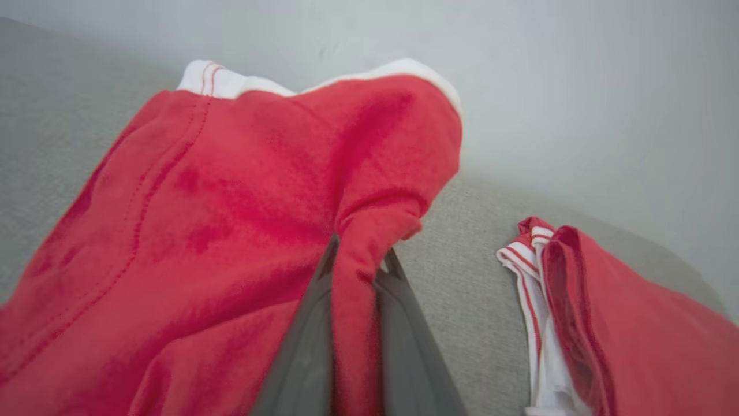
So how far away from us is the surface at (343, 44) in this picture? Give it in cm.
34.4 cm, roughly.
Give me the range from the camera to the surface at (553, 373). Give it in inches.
The surface at (553, 373) sits about 5.8 in away.
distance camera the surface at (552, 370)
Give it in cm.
Roughly 14.8 cm.
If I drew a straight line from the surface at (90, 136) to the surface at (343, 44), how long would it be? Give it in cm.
About 27.5 cm, straight-line.
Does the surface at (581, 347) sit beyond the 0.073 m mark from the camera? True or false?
true
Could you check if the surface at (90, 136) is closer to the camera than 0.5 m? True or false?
true
